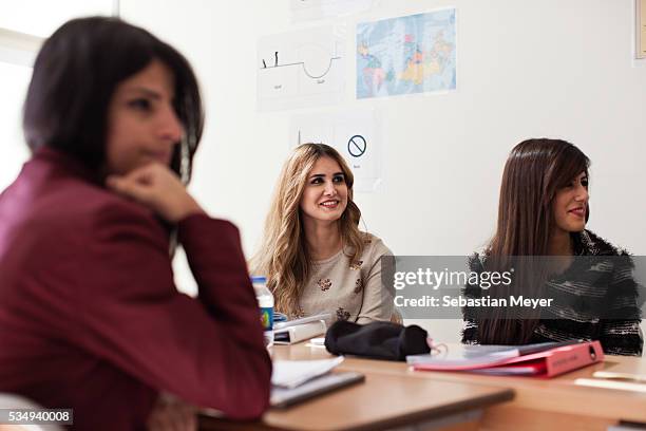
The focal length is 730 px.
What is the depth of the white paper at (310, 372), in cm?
132.2
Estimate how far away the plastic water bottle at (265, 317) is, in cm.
189.8
